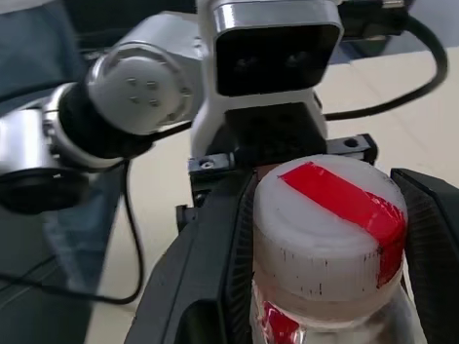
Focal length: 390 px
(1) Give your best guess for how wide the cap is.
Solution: 3.1cm or so.
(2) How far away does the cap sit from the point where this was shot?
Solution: I'd say 8.1cm.
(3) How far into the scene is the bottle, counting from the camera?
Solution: 8.1cm or so.
